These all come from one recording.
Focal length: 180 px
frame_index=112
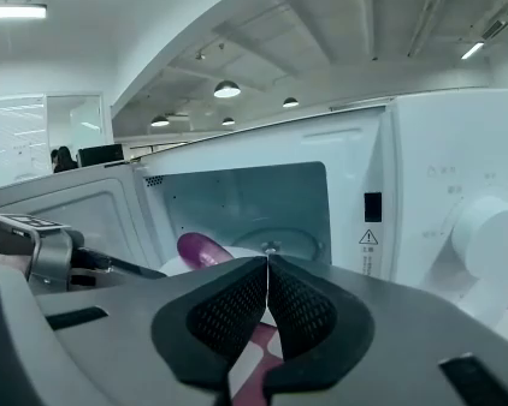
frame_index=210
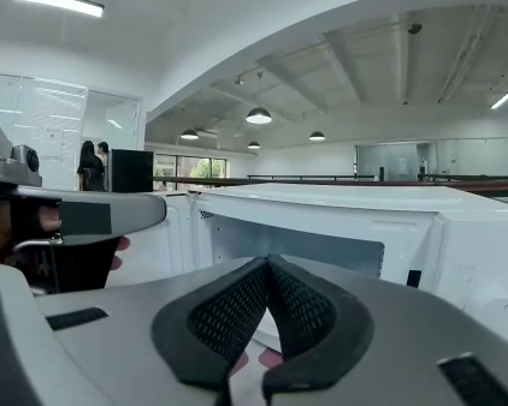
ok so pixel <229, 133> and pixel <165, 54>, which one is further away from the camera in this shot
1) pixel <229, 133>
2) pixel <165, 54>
1
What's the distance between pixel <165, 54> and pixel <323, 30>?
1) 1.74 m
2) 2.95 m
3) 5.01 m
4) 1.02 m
2
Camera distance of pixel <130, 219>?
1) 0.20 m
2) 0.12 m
2
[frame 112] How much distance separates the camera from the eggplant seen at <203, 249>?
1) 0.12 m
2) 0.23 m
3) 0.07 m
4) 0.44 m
2
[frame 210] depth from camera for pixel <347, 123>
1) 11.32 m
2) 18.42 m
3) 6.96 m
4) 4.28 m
4
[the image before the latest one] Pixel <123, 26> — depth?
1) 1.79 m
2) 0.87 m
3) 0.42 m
1
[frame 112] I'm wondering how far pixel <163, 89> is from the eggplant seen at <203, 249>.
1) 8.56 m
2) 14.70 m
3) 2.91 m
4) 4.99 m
4
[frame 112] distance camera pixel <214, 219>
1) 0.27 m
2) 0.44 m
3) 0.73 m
2
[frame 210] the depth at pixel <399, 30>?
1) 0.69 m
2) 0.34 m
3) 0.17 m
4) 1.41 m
4
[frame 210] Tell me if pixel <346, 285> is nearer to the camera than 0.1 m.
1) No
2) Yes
2
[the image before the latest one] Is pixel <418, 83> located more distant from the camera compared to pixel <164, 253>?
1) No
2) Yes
2
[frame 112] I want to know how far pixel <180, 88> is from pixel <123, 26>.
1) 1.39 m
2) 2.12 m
2
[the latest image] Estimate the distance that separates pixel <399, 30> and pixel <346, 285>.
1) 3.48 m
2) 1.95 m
1
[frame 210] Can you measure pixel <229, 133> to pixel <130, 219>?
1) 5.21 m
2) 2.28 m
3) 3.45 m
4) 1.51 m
1
